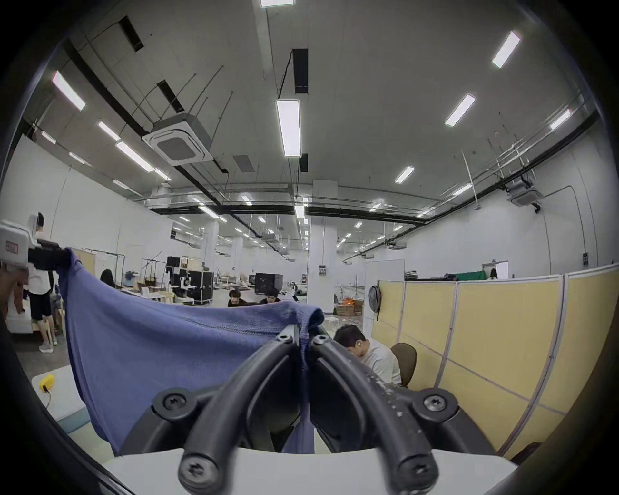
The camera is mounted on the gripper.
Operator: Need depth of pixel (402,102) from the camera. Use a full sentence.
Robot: The camera's distance to pixel (402,102) comes out to 3.00 m.
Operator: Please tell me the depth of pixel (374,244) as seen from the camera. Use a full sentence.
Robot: Along the camera's viewing axis, pixel (374,244) is 8.47 m out.
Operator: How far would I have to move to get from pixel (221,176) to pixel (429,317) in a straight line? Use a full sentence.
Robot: The segment joining pixel (221,176) and pixel (429,317) has a length of 8.05 m.
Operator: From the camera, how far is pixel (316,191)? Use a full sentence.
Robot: Measured from the camera, pixel (316,191) is 7.01 m away.
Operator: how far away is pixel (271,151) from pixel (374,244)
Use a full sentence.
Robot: As the crow flies, pixel (374,244) to pixel (271,151) is 6.12 m.
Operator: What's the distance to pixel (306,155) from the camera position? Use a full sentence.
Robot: The distance between the lens and pixel (306,155) is 5.61 m.
